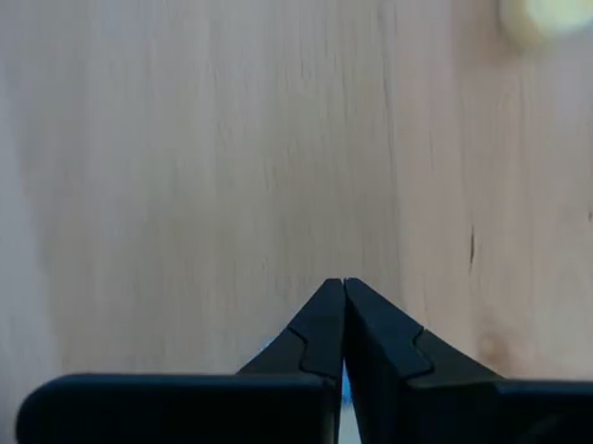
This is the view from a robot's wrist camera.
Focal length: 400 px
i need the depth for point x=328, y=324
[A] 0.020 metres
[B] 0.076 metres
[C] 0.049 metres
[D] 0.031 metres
[B]

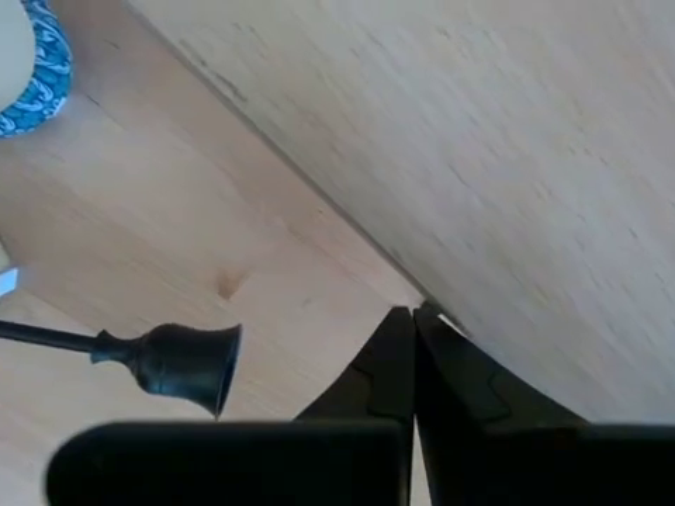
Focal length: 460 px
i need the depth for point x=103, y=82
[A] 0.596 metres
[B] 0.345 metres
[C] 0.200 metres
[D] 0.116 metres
[C]

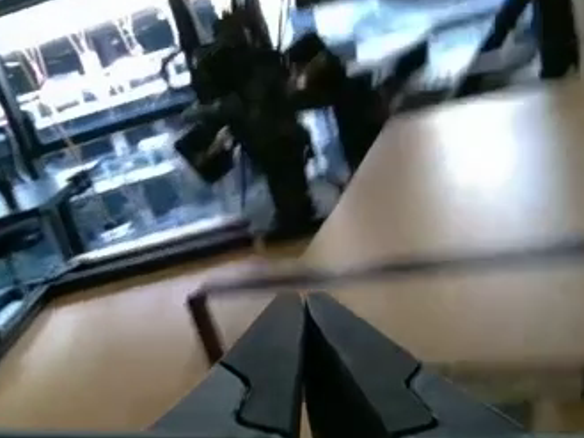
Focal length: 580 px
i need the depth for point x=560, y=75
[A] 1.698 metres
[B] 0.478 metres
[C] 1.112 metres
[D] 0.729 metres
[D]

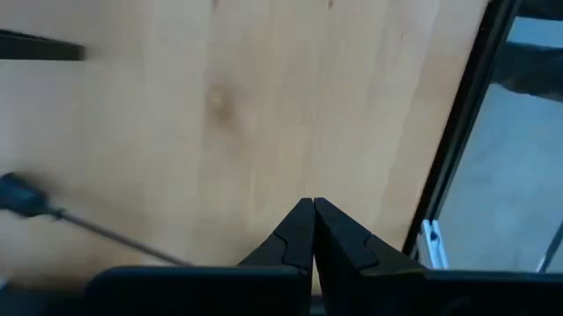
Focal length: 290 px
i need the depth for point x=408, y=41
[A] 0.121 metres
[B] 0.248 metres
[B]

